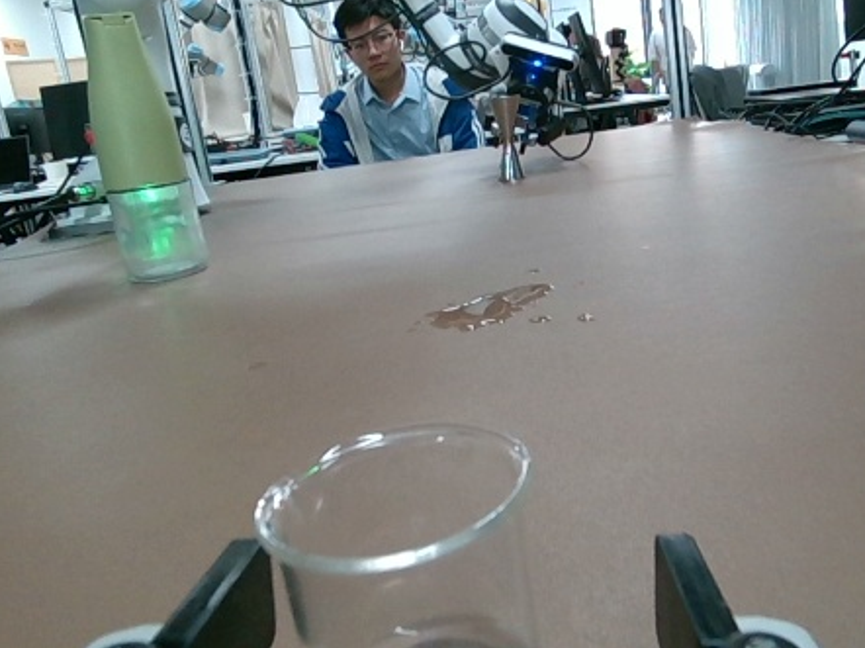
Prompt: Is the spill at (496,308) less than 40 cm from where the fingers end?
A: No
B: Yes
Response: B: Yes

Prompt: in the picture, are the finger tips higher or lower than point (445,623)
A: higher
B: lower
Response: A: higher

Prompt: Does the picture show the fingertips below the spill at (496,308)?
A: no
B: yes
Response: B: yes

